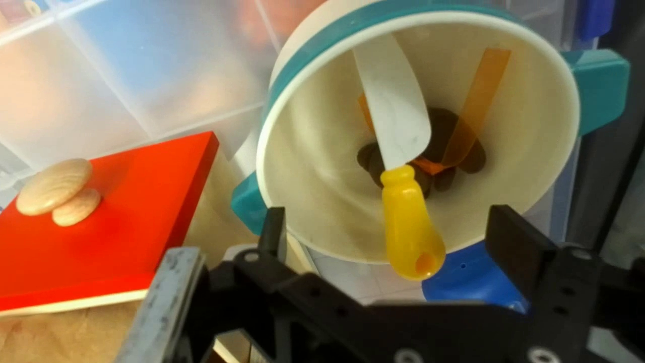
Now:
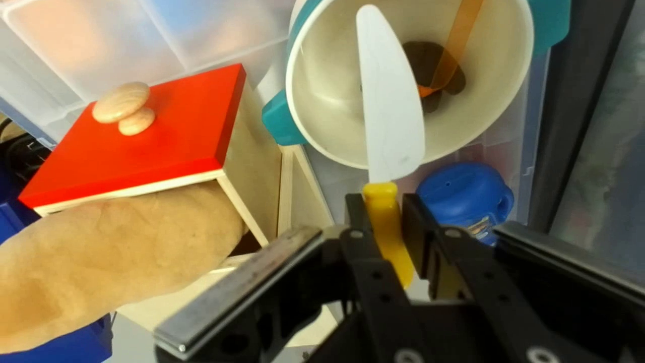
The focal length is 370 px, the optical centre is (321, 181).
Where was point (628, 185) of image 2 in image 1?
out of view
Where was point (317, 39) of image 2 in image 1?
[305, 104]
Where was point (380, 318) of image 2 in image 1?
on the gripper
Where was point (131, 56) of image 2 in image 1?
[84, 121]
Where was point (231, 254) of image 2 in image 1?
out of view
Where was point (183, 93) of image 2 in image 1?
[140, 168]
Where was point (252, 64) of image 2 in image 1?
[229, 131]
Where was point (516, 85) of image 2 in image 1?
[554, 172]
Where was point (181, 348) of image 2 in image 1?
out of view
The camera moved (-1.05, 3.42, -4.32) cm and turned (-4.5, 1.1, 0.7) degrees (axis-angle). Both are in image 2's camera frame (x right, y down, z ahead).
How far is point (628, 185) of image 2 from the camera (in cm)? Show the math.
Same point in image 1: out of view, so can't triangulate
Depth ≈ 31.4 cm
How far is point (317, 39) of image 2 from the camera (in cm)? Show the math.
Same point in image 1: (305, 104)
Lens distortion: small
With the camera's turn undone = (305, 104) rotated by (4.5, -1.1, -0.7) degrees = (296, 73)
Disparity in y = 73 - 39 = 34 px
Pixels from centre = 73 - 181 = -108 px
Depth = (focal length * move down - pixels from centre * move ahead) / disparity = (370 * 3.42 - (-108) * (-4.32)) / 34 = (1265.4 - 466.56) / 34 = 798.84 / 34 = 23.5 cm
